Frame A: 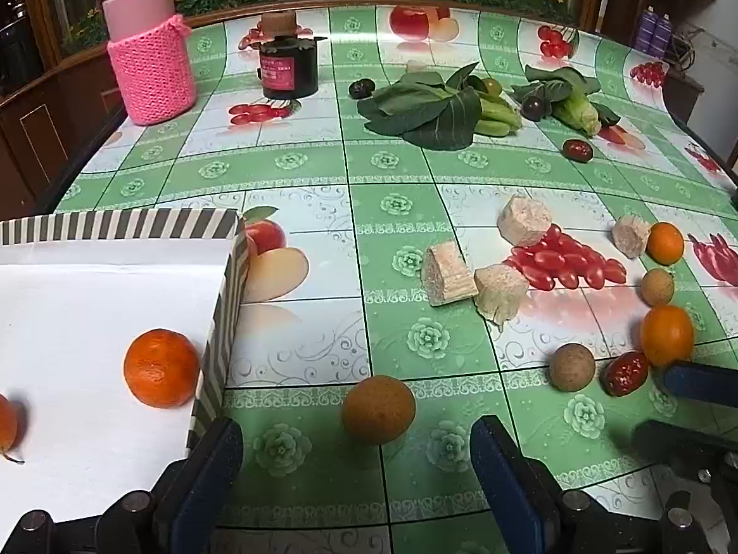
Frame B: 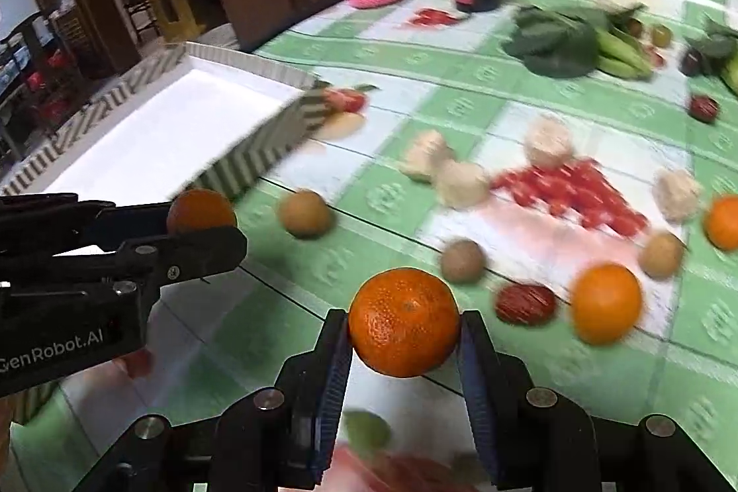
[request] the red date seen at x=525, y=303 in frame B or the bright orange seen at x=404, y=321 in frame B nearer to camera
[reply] The bright orange is nearer the lens.
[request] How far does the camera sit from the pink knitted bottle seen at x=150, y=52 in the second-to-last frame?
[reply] It's roughly 257 millimetres from the lens.
